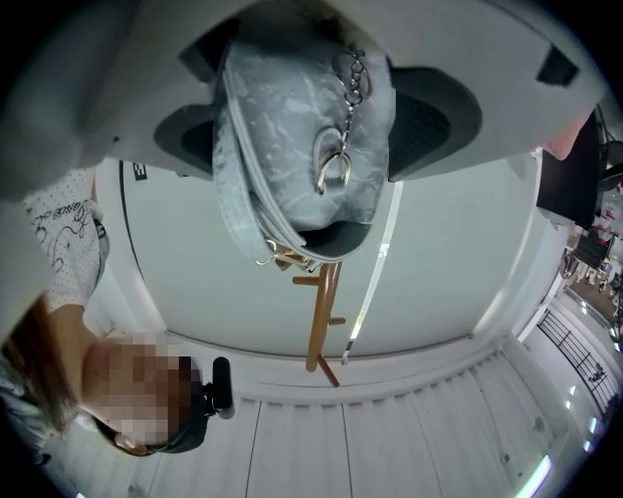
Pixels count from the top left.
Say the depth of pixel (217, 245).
707 millimetres
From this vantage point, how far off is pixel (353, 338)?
1018 millimetres
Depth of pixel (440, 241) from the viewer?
713 millimetres
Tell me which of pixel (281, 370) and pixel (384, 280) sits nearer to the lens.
Pixel (384, 280)
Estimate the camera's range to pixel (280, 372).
1023 millimetres
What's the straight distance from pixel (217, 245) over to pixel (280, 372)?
1103 millimetres
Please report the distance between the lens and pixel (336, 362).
1100 millimetres
